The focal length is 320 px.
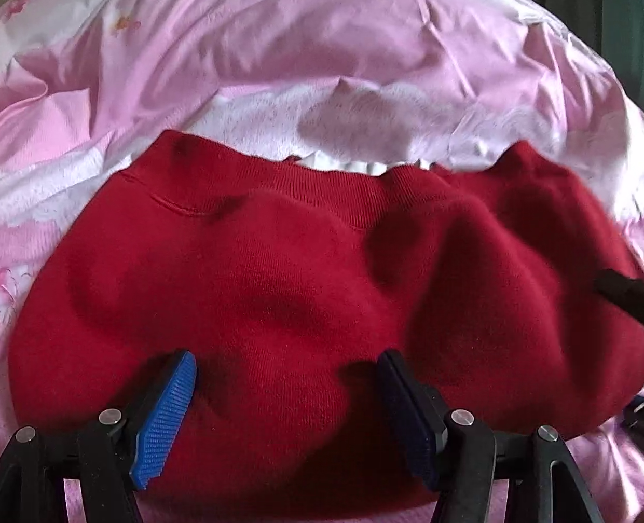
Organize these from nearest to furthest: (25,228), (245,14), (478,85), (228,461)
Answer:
(228,461) < (25,228) < (478,85) < (245,14)

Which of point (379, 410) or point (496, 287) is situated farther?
point (496, 287)

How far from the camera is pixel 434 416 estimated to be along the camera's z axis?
73mm

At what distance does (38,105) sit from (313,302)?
0.422 meters

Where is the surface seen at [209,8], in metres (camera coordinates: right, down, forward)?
(-0.115, -0.287, 0.258)

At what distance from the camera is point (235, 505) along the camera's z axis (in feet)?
0.251

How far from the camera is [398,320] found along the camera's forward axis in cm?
12.5

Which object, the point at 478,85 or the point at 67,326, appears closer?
the point at 67,326

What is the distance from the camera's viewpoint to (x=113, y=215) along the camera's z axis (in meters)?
0.127

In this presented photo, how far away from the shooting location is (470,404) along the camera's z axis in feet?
0.329

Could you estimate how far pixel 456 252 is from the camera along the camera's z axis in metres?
0.137

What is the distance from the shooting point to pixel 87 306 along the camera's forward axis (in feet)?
0.330

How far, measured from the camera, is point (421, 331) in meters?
0.123

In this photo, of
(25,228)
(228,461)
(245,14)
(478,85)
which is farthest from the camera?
(245,14)

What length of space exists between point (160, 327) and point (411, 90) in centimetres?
22.8

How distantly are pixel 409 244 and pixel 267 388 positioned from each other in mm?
90

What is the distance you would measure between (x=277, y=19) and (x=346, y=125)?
0.164 meters

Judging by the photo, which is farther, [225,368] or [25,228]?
[25,228]

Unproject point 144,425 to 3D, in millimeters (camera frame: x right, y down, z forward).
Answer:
(-43, 41, 62)

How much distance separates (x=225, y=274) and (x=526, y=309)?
0.409 ft

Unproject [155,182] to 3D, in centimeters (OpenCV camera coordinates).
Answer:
(-8.5, -4.2, 14.6)

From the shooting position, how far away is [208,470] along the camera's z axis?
80 mm

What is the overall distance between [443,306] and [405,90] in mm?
171
